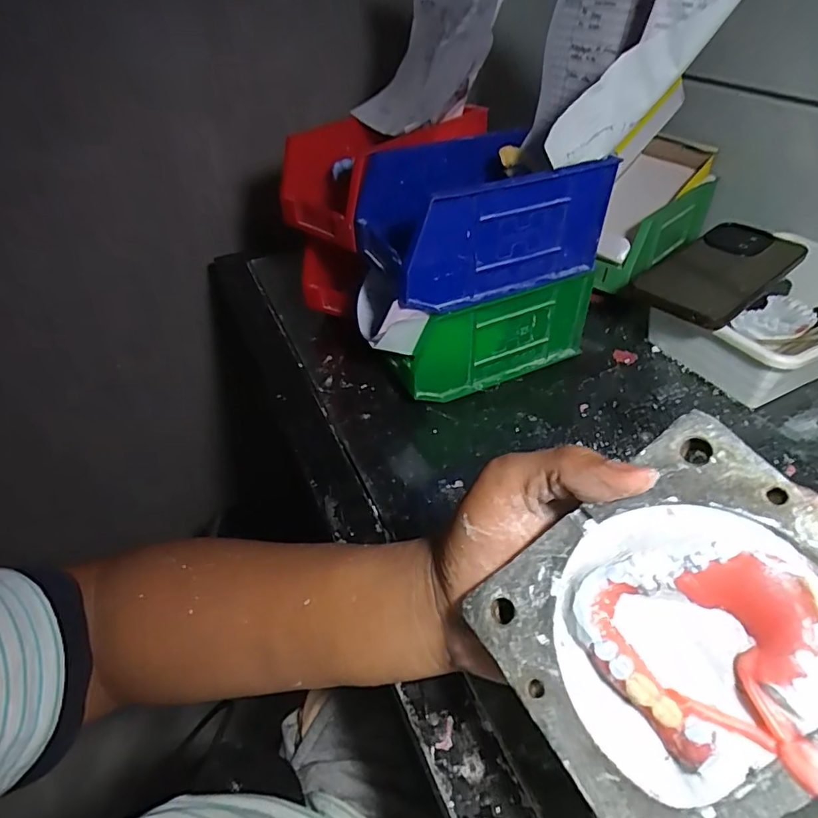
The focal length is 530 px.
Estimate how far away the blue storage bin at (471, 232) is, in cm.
40.4
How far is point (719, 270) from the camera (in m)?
0.450
